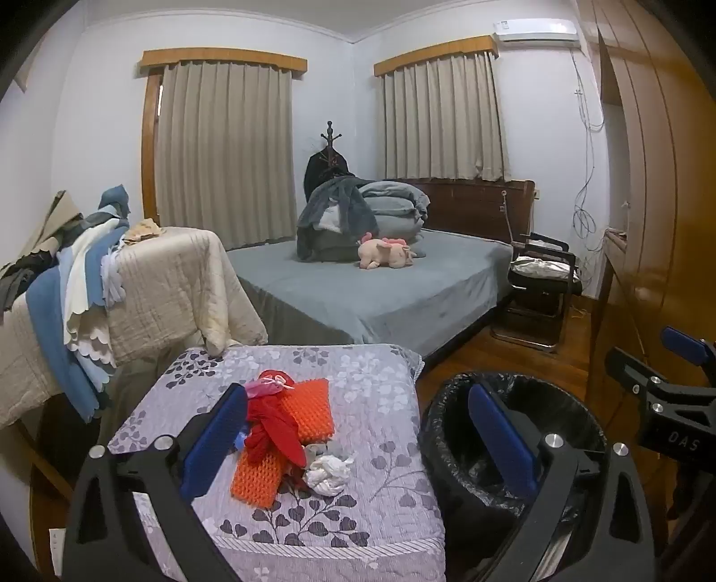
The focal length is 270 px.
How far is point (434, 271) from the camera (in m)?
1.38
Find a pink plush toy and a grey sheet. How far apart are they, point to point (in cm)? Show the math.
Pink plush toy: at (394, 253), depth ≈ 144.0 cm
Grey sheet: at (416, 308), depth ≈ 110.2 cm
Difference across the image ≈ 29.1 cm
Depth difference = 144.0 - 110.2 = 33.8 cm
Total distance = √(difference across the image² + depth difference²) = √(29.1² + 33.8²) = 44.6 cm
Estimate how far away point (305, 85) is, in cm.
242.4
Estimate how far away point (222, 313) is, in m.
0.62
